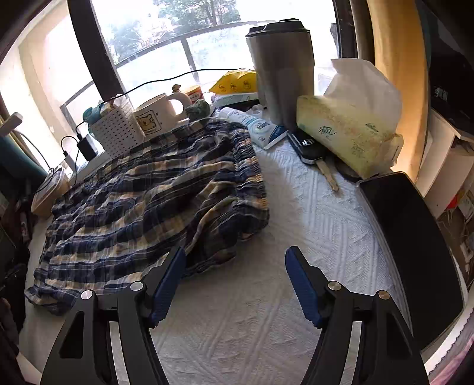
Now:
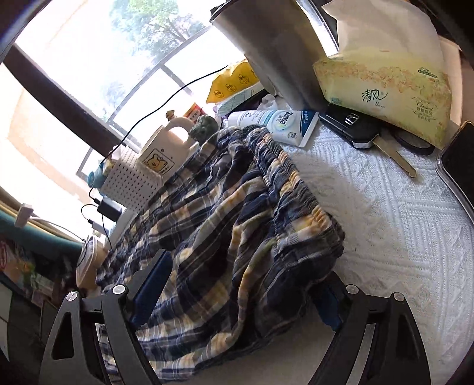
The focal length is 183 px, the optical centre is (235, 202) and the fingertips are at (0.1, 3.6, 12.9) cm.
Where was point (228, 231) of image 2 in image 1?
[200, 184]
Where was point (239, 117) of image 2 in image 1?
[229, 112]
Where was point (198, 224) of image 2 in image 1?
[170, 177]
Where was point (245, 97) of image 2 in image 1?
[241, 100]
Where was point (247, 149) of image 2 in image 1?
[230, 141]
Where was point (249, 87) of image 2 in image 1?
[248, 93]
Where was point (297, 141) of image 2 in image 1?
[264, 144]
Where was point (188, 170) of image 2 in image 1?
[174, 136]
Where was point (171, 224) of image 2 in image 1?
[148, 171]
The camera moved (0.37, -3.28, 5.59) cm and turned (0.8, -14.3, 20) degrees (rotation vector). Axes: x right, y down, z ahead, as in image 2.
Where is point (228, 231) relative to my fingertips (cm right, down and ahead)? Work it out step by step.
In image 1: (200, 184)
Lens distortion: small
Corrected for the turn = (200, 184) rotated by (-0.8, 14.3, -20) degrees = (242, 192)
Parallax in y = 192 − 231 = -39 px
Pixels from centre = 192 − 202 = -10 px
Depth = (focal length × move down − pixels from centre × move ahead) / parallax = (183 × (-3.28) − (-10) × 5.59) / (-39) = (-600.24 − (-55.9)) / (-39) = -544.34 / (-39) = 14.0 cm
Right of the camera = (x − centre x) × depth / focal length = (228 − 235) × 14.0 / 183 = -0.5 cm
Down from the camera = (y − centre y) × depth / focal length = (231 − 202) × 14.0 / 183 = 2.2 cm
From the fingertips = (right, down, depth) − fingertips = (-0.5, 2.2, 14.0) − (0.1, 3.6, 12.9) = (-0.6, -1.4, 1.1) cm
Between the fingers? maybe
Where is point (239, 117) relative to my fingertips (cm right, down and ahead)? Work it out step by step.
In image 1: (229, 112)
Lens distortion: small
Corrected for the turn = (229, 112) rotated by (-0.8, 14.3, -20) degrees = (244, 115)
Parallax in x = 244 − 239 = 5 px, too small to triangulate
Depth ≈ 22.0 cm
Right of the camera ≈ 0.6 cm
Down from the camera ≈ -11.2 cm
From the fingertips = (right, down, depth) − fingertips = (0.6, -11.2, 22.0) − (0.1, 3.6, 12.9) = (0.5, -14.8, 9.1) cm
Between the fingers? no
